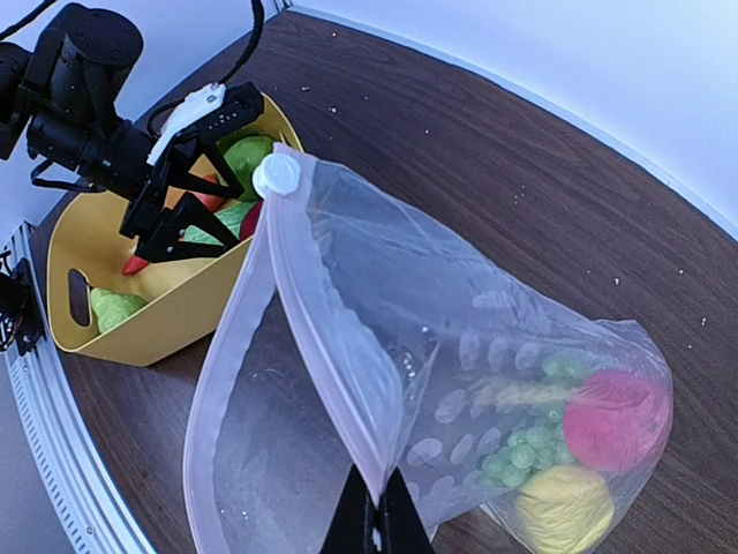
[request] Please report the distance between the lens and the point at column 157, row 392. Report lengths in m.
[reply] 0.376 m
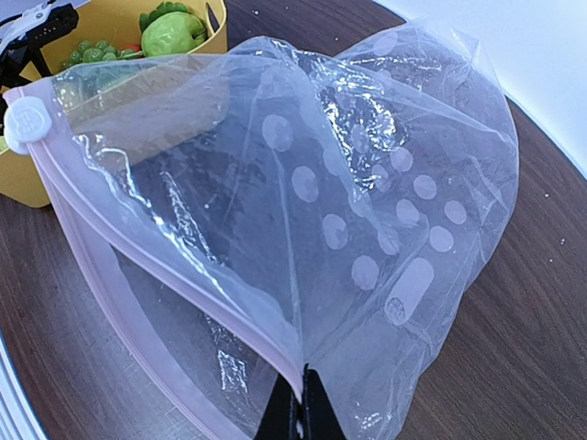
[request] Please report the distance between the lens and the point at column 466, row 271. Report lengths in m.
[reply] 0.257 m
